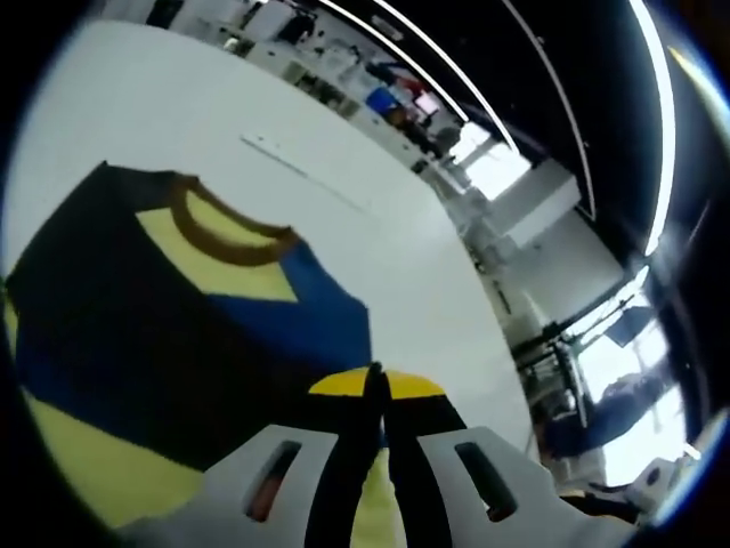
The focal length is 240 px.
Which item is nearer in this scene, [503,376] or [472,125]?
[503,376]

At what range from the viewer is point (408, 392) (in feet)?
0.285

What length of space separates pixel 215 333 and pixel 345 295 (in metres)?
0.141

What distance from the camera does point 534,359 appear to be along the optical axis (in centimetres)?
132.3

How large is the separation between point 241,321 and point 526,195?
14.826ft

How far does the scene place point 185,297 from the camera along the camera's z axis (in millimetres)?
128

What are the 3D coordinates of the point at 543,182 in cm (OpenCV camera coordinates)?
(293.3, -148.4, 326.3)

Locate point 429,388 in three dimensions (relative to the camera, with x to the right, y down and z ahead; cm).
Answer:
(2.2, 4.9, 8.8)

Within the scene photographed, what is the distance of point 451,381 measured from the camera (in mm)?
294

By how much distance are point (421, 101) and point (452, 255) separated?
494.1 centimetres

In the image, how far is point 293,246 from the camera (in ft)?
0.758

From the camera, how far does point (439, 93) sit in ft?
19.061

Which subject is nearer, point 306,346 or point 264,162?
point 306,346

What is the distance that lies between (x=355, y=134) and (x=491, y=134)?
707.2 centimetres

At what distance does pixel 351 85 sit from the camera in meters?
1.743

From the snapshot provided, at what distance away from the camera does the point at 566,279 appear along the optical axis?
11.320 feet

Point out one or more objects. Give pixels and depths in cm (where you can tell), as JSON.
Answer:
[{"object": "white table", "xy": [137, 103]}, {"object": "garment", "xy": [238, 330], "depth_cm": 14.8}, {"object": "brown collar", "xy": [221, 233], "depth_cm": 17.8}]

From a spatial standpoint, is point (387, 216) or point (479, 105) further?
point (479, 105)
